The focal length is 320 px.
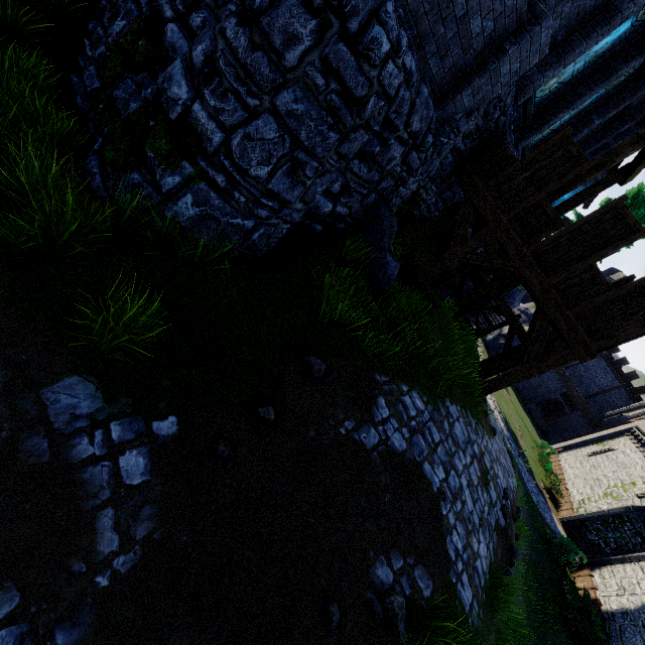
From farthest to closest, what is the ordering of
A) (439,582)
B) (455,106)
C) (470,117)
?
(470,117), (455,106), (439,582)

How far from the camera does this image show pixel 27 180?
146 inches

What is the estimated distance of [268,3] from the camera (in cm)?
372

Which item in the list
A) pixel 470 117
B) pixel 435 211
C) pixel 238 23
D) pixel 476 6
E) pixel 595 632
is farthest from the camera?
pixel 595 632

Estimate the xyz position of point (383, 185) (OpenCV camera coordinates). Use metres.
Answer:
(1.30, -2.91, 6.88)

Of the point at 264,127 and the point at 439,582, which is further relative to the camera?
the point at 439,582

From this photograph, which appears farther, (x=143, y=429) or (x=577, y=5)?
(x=577, y=5)

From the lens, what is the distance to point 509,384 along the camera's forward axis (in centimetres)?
893

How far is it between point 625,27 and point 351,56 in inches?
409

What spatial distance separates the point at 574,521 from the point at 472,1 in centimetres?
3162

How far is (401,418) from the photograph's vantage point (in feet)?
17.6

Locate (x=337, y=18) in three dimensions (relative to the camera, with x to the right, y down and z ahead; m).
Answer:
(0.17, -3.47, 3.68)

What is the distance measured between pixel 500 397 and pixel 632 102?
24.6 m

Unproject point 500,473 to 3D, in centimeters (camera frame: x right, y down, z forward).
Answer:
(436, 369, 791)

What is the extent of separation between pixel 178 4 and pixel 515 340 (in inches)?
1763

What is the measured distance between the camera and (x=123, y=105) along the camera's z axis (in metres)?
5.04

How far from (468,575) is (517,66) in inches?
359

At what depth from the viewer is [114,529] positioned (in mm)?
2709

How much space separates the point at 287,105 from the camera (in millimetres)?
3930

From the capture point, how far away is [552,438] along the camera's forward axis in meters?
41.3

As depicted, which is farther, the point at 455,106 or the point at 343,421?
the point at 455,106

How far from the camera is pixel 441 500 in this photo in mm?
5094

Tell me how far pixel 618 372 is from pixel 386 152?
5527 cm
